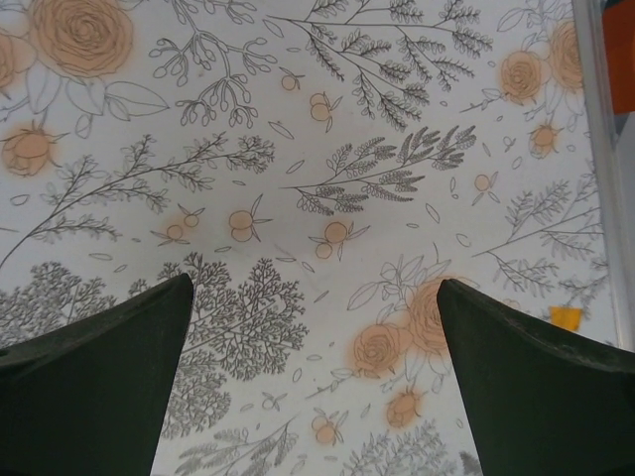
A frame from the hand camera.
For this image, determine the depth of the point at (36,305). 6.6 inches.
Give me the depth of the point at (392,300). 8.3 inches.
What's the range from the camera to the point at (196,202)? 7.1 inches.
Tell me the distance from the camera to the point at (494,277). 8.9 inches.
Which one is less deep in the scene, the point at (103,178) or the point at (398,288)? The point at (103,178).
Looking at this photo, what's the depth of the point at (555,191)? 9.1 inches.
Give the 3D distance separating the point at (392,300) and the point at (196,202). 4.4 inches.
